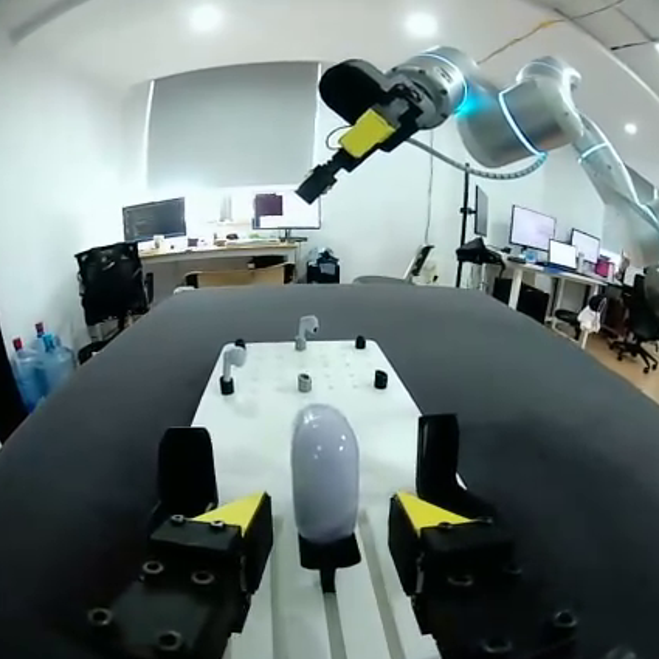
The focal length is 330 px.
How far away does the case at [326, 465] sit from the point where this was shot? Approx. 3.9 inches.
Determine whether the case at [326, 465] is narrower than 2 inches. Yep.
